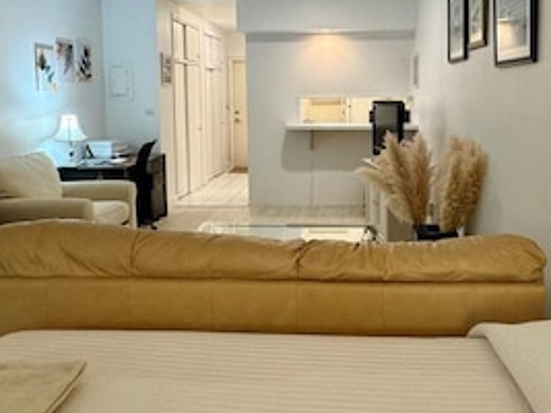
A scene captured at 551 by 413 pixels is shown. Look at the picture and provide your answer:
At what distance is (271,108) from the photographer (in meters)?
6.41

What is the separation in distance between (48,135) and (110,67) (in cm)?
142

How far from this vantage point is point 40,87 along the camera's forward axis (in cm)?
498

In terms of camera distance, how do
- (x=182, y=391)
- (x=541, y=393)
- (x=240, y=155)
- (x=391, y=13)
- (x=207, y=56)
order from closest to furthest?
(x=541, y=393) → (x=182, y=391) → (x=391, y=13) → (x=207, y=56) → (x=240, y=155)

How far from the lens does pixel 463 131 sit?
11.4 ft

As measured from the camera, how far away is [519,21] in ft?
7.25

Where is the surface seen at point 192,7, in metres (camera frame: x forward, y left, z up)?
(6.99, 1.11, 2.76)

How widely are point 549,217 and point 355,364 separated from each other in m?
1.14

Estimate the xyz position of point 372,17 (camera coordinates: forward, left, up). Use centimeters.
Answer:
(580, -114, 221)

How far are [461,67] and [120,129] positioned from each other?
13.6 ft

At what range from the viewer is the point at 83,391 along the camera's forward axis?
1.30 metres

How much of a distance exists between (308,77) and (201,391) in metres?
5.45

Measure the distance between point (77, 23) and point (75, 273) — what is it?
4.73 m

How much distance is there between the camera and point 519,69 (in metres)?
2.30

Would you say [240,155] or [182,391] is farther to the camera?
[240,155]

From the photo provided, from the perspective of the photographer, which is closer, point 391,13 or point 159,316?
point 159,316

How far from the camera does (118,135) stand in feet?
20.7

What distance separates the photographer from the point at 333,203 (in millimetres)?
6544

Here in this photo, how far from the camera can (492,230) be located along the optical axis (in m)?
2.79

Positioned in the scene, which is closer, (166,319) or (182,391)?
(182,391)

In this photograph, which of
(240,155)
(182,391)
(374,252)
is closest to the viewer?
(182,391)

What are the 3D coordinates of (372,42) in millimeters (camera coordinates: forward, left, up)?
(6159, -1201, 2030)

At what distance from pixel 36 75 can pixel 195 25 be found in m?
3.06
